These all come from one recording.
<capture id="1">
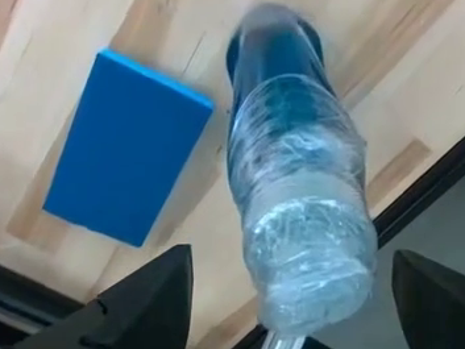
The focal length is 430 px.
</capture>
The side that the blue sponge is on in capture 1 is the left.
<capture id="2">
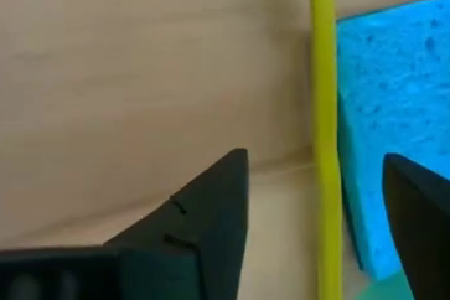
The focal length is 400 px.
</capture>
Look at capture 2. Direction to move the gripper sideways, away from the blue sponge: left.
